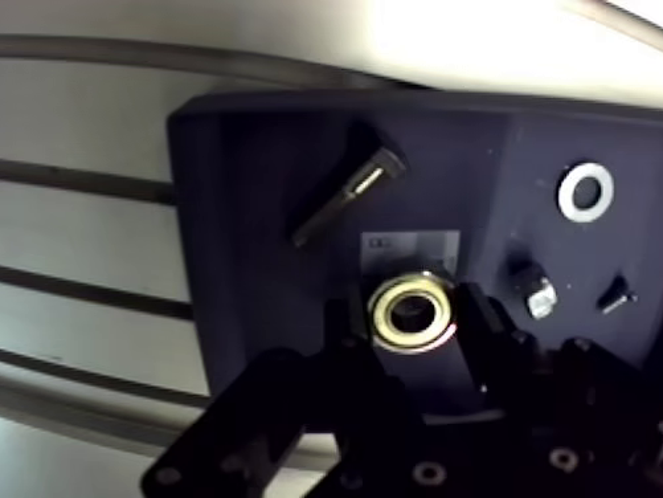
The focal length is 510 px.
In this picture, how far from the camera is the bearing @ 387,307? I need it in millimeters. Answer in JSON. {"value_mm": 174}
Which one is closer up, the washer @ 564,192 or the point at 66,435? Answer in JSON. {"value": "washer @ 564,192"}
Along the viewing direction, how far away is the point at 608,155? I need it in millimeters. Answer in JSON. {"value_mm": 168}
